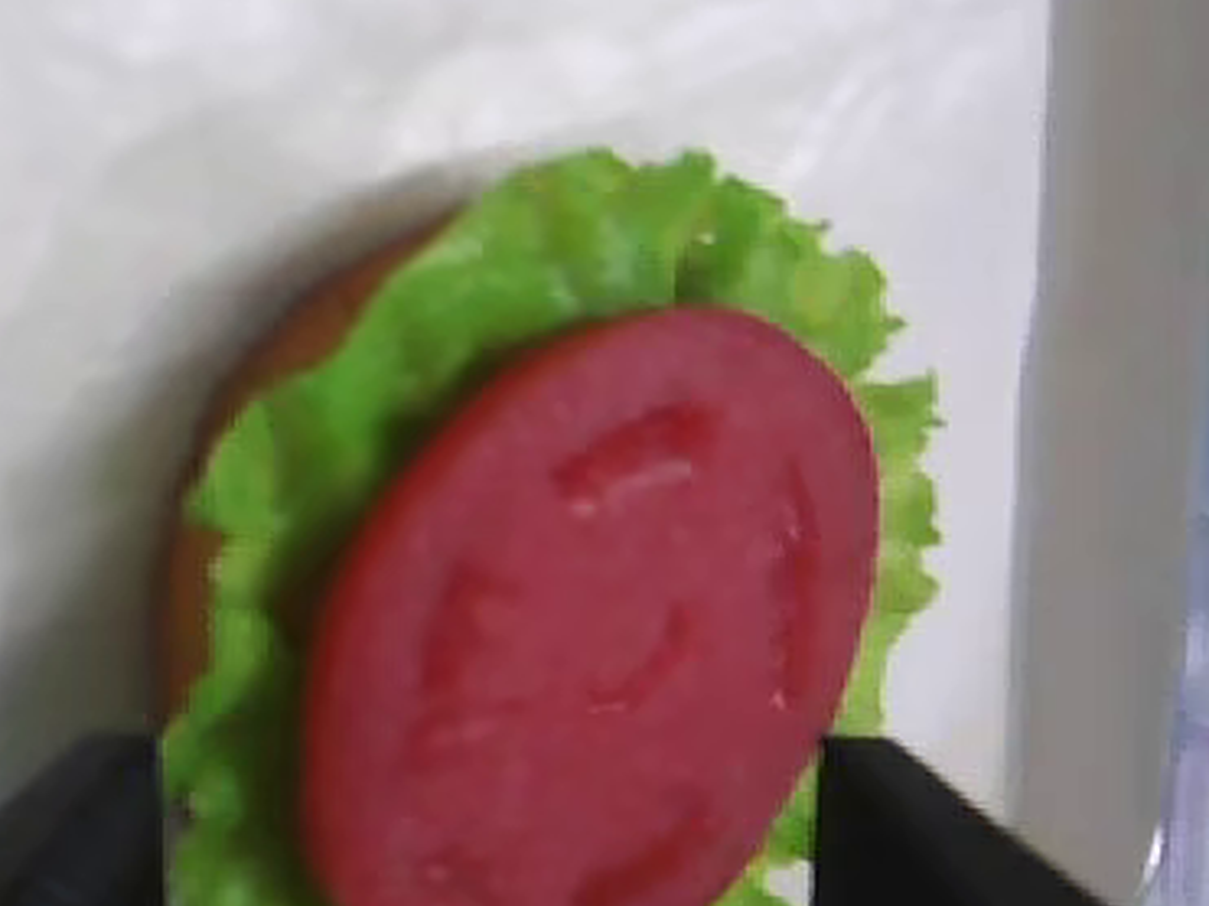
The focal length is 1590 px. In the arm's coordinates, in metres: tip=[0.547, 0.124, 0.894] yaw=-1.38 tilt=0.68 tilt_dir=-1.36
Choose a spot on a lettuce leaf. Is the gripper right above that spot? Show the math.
Lettuce leaf: at (304, 855)
Going straight down, the gripper lands at: (195, 645)
Error right in the picture ~ 0.010 m
Error up in the picture ~ -0.027 m
Picture right, in the arm's axes = (cos(yaw), sin(yaw)) = (cos(-1.38), sin(-1.38)) = (0.190, -0.982)
Picture up, in the arm's axes = (-sin(yaw), cos(yaw)) = (0.982, 0.190)
Move = error right * picture right + error up * picture up = 0.010 * (0.190, -0.982) + (-0.027) * (0.982, 0.190) = (-0.025, -0.015) m
New position = tip + move = (0.547, 0.124) + (-0.025, -0.015) = (0.522, 0.109) m
Length of the move = sqrt((-0.025)**2 + (-0.015)**2) = 0.029 m
Lined up (within 0.02 m)? 0.029 >= 0.02, so no
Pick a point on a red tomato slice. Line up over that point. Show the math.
Red tomato slice: at (581, 637)
Going straight down, the gripper lands at: (195, 645)
Error right in the picture ~ 0.041 m
Error up in the picture ~ -0.008 m
Picture right, in the arm's axes = (cos(yaw), sin(yaw)) = (cos(-1.38), sin(-1.38)) = (0.190, -0.982)
Picture up, in the arm's axes = (-sin(yaw), cos(yaw)) = (0.982, 0.190)
Move = error right * picture right + error up * picture up = 0.041 * (0.190, -0.982) + (-0.008) * (0.982, 0.190) = (0.000, -0.042) m
New position = tip + move = (0.547, 0.124) + (0.000, -0.042) = (0.547, 0.082) m
Length of the move = sqrt(0.000**2 + (-0.042)**2) = 0.042 m
Lined up already (within 0.02 m)? 0.042 >= 0.02, so no
